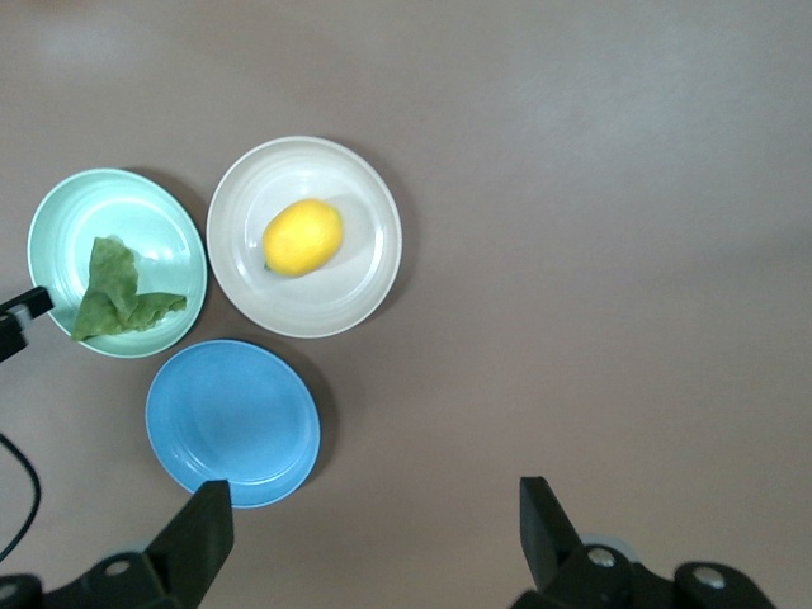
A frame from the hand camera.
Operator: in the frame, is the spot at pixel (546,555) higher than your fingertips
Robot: No.
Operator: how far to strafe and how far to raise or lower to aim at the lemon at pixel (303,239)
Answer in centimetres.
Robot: Left by 8.1 centimetres, up by 8.7 centimetres.
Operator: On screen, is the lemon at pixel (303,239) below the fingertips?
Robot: No.
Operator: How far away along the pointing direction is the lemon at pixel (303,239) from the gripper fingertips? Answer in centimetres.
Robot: Approximately 29.0 centimetres.
